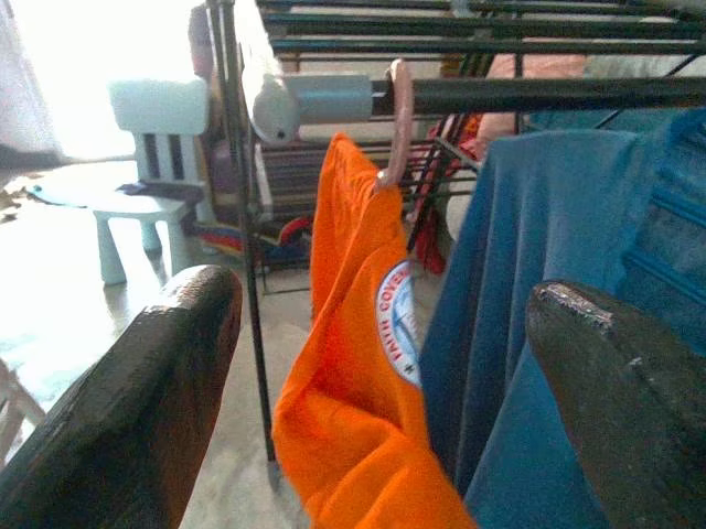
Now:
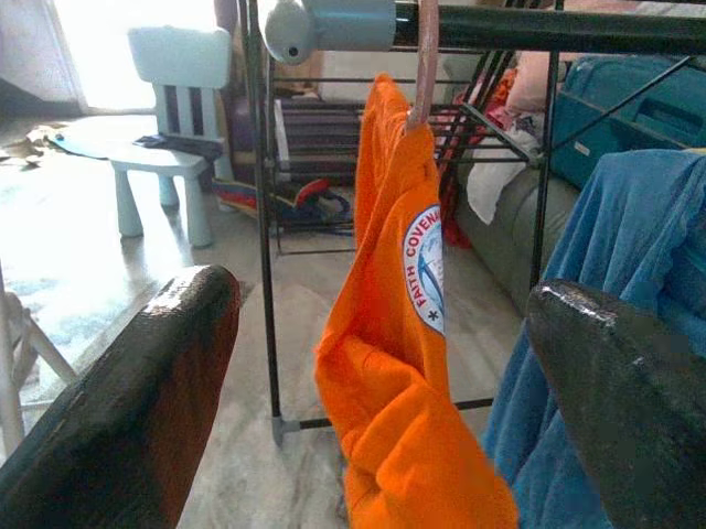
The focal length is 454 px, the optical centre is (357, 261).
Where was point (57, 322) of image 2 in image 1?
[40, 379]
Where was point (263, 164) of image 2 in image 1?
[246, 209]
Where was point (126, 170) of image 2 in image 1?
[107, 218]
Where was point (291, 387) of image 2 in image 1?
hidden
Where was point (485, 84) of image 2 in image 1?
[457, 118]
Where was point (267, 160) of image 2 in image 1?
[250, 205]
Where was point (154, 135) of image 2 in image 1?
[135, 182]
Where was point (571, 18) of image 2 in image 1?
[530, 83]
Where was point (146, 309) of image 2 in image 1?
on the gripper
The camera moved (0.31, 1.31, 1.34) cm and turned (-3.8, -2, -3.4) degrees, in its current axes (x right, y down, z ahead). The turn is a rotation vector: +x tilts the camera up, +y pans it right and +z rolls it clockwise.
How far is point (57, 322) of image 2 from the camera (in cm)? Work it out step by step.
Same point in image 1: (40, 379)
Lens distortion: small
Without the rotation = (40, 379) rotated by (3.8, 2, 3.4) degrees = (62, 327)
Parallax in x = 62 − 57 = 5 px, too small to triangulate
Depth by eye ≈ 117.3 cm
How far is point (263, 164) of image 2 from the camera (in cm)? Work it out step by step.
Same point in image 1: (246, 209)
Lens distortion: small
Without the rotation = (246, 209) rotated by (3.8, 2, 3.4) degrees = (266, 173)
Parallax in y = 173 − 164 = 9 px, too small to triangulate
Depth by eye ≈ 78.1 cm
